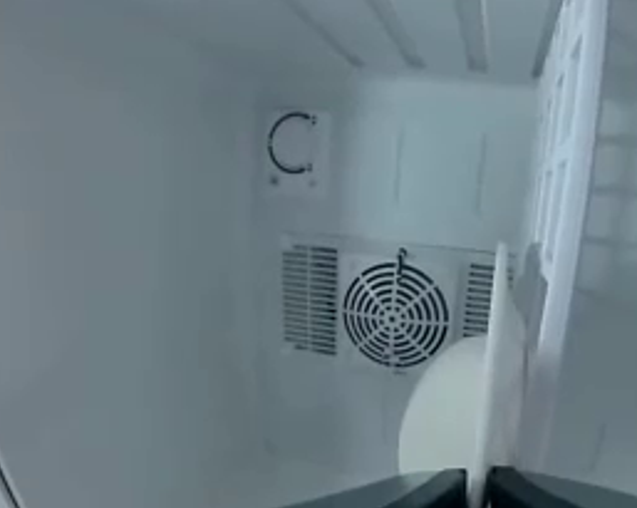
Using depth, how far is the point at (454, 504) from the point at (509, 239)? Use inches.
Roughly 7.7 inches

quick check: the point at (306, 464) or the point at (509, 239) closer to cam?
The point at (509, 239)

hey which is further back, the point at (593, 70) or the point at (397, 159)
The point at (397, 159)

